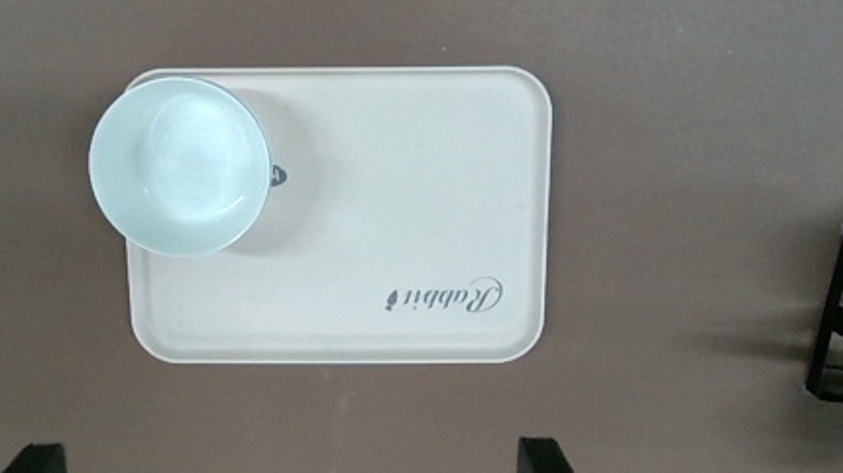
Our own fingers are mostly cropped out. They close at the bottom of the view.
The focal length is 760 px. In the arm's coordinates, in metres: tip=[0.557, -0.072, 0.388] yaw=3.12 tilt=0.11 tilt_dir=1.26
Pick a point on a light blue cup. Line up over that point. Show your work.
Light blue cup: pixel (177, 150)
Spot straight below the gripper: (347, 148)
Error right in the image ~ -0.118 m
Error up in the image ~ 0.003 m
Image right, in the arm's axes = (cos(yaw), sin(yaw)) = (cos(3.12), sin(3.12)) = (-1.000, 0.022)
Image up, in the arm's axes = (-sin(yaw), cos(yaw)) = (-0.022, -1.000)
Move = error right * image right + error up * image up = -0.118 * (-1.000, 0.022) + 0.003 * (-0.022, -1.000) = (0.118, -0.006) m
Goal = tip + move = (0.557, -0.072) + (0.118, -0.006) = (0.675, -0.078) m
Length of the move = sqrt(0.118**2 + (-0.006)**2) = 0.118 m
Lined up before the move (within 0.02 m)? 0.118 >= 0.02, so no
